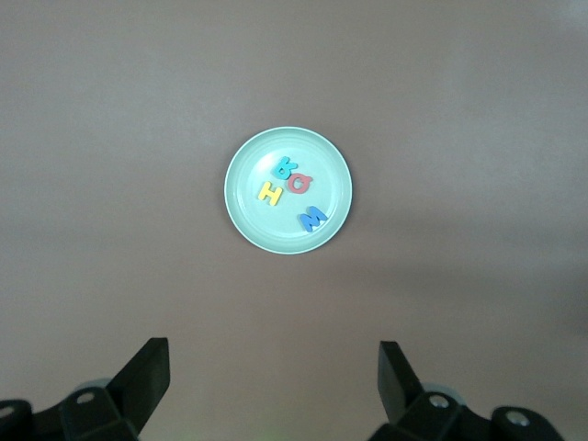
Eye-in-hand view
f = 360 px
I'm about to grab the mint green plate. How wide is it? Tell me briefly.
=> Best guess: 19.9 cm.
